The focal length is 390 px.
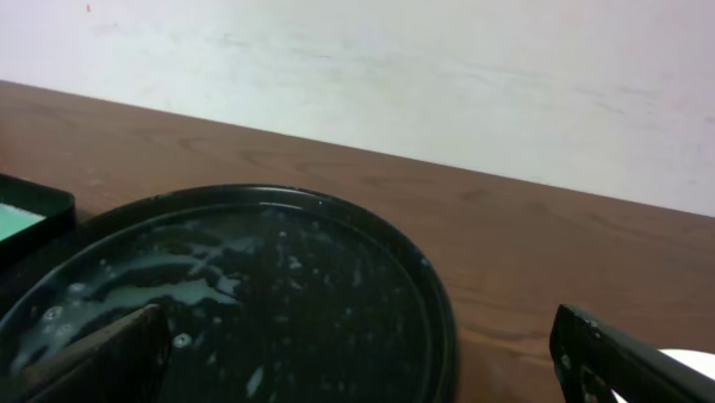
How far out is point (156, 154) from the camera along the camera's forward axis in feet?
1.83

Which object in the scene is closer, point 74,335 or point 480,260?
point 74,335

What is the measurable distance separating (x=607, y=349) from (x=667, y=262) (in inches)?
18.21

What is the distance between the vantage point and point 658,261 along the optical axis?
43.1 cm

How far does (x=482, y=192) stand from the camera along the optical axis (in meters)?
0.54

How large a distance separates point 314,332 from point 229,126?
47.9 cm

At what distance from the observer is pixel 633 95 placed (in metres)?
0.49

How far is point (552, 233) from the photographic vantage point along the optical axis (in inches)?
18.28

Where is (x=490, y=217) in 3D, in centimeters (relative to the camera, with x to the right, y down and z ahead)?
(16.5, 2.0, 48.2)

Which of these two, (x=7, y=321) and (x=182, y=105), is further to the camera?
(x=182, y=105)

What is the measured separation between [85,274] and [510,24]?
0.55 m

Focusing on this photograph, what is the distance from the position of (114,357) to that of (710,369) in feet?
1.22

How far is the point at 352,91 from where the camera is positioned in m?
0.60

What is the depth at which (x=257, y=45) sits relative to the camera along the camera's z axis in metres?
0.61

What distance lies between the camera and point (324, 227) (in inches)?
16.53

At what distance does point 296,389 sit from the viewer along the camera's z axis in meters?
0.26

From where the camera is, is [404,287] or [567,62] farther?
[567,62]

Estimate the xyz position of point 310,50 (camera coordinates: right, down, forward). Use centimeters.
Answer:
(-7.2, -23.1, 58.8)

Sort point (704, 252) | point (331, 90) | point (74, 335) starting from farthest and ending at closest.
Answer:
point (331, 90) → point (704, 252) → point (74, 335)

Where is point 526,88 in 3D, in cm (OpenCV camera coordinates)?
(23.0, -15.4, 52.6)

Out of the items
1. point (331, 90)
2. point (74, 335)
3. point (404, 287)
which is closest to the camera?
point (74, 335)

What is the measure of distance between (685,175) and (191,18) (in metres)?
0.77

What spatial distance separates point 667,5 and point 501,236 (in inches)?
13.12
